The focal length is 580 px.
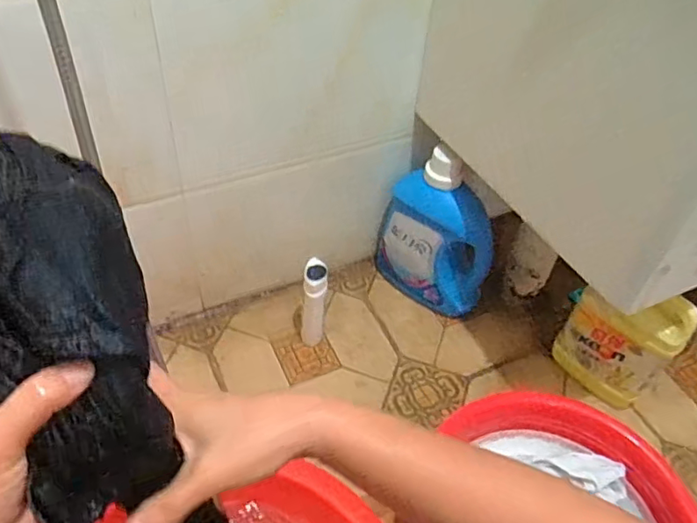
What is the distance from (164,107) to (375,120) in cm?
32.2

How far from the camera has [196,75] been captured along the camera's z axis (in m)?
0.717

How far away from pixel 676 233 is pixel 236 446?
463 mm

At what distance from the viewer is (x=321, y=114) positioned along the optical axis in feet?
2.791

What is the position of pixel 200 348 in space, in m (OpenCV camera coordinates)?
(-0.250, 0.147, 0.961)

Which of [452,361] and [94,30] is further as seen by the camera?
[452,361]

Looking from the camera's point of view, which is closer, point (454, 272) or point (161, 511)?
point (161, 511)

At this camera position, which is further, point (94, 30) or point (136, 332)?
point (94, 30)

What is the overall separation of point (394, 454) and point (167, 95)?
54.8 centimetres

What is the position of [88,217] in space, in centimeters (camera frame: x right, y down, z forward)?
(-14.4, -2.5, 31.3)

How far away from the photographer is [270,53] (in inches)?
29.60

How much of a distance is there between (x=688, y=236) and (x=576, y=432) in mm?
343

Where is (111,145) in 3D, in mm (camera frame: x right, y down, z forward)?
(-294, -144, 703)

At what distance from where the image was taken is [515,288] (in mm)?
1048

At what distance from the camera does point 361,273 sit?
1.093 m

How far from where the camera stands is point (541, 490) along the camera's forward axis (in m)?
0.330

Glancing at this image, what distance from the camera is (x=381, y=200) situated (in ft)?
3.241

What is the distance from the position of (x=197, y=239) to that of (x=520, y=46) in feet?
1.726

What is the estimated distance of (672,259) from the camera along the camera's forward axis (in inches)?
24.15

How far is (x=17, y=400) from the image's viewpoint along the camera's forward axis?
0.906 ft

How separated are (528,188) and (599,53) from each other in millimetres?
190

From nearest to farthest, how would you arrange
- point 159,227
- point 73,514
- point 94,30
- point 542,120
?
1. point 73,514
2. point 94,30
3. point 542,120
4. point 159,227

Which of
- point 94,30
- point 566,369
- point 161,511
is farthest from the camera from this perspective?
point 566,369
